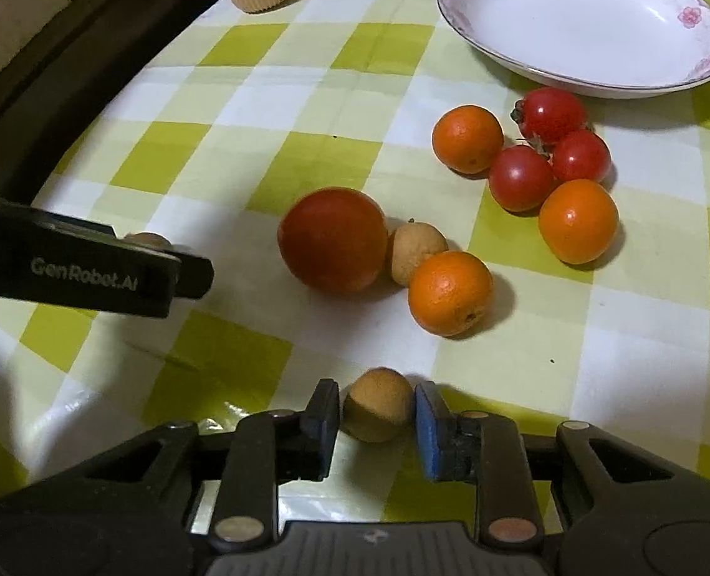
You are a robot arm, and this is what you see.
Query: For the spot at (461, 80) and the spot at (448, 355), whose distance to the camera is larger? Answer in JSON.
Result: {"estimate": "spot at (461, 80)"}
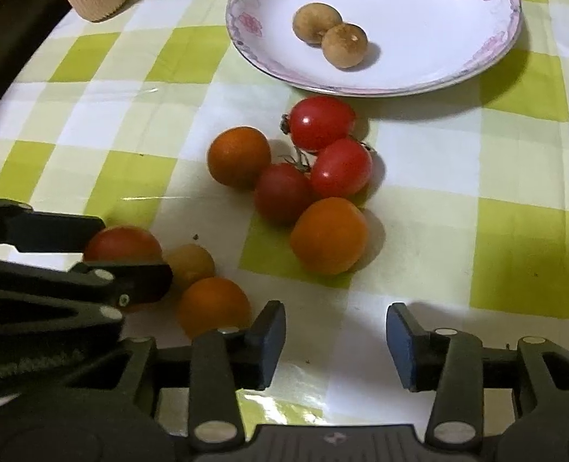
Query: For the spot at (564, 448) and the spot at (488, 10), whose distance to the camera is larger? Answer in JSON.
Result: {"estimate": "spot at (488, 10)"}
